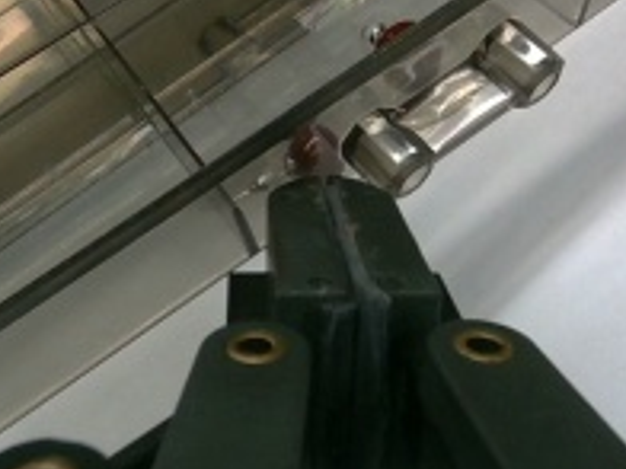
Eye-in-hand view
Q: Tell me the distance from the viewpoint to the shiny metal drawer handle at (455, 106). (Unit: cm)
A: 9.9 cm, roughly.
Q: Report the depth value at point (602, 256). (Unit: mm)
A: Somewhere near 147 mm.
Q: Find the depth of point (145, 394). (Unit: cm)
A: It's roughly 14.5 cm from the lens.
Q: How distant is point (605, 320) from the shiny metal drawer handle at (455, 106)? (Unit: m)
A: They're about 0.066 m apart.
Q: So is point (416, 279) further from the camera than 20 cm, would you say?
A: No.
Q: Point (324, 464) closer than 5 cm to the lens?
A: No.
